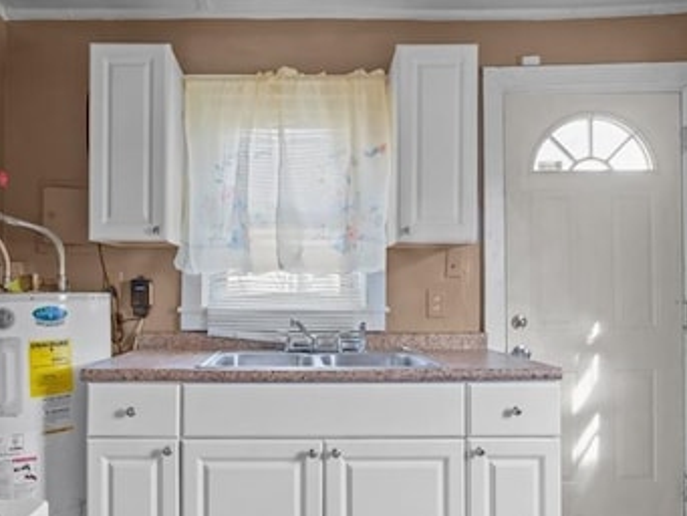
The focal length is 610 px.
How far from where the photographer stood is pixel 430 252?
2.72 meters

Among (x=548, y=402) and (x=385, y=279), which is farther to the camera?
(x=385, y=279)

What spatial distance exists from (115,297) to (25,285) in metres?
0.37

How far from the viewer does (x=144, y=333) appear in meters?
2.54

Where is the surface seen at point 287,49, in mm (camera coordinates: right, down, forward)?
(-258, -916, 2701)

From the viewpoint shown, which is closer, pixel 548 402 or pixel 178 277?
pixel 548 402

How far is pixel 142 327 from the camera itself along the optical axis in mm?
2549

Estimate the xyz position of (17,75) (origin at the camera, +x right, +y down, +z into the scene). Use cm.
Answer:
(-144, -80, 258)

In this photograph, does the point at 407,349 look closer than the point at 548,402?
No

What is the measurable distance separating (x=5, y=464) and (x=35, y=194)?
1.21 metres

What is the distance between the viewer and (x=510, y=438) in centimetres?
197

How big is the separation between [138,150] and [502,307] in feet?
5.49

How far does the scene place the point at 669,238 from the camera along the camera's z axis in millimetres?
2797

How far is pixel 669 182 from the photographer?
2816mm

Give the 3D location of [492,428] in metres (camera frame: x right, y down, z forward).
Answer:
(0.47, 0.55, 1.97)

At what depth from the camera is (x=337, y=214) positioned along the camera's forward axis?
253 cm

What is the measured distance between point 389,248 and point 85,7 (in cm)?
168

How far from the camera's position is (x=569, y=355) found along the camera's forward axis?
276 cm

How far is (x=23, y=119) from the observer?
8.43ft

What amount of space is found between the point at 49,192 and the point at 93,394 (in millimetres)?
1103

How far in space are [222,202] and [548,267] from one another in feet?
4.78
